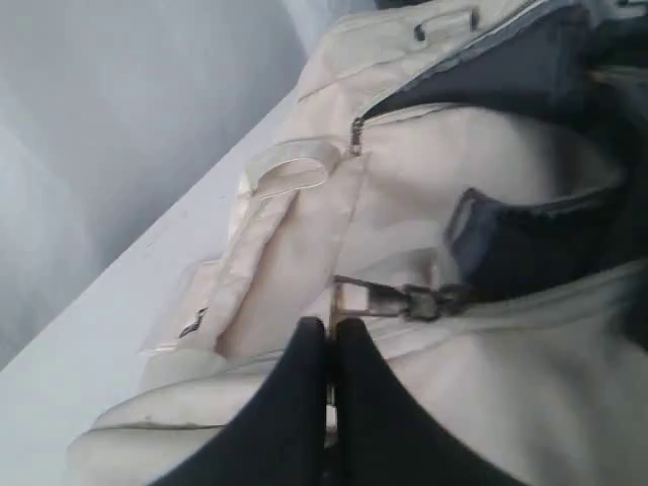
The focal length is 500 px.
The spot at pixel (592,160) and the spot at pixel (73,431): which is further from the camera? The spot at pixel (73,431).
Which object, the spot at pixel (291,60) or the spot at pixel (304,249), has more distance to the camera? The spot at pixel (291,60).
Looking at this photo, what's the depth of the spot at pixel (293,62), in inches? Approximately 32.6 inches.
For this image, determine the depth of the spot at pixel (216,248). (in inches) Approximately 21.0 inches.
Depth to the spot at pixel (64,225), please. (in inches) Approximately 23.2 inches.
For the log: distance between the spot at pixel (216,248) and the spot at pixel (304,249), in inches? Approximately 5.9 inches.
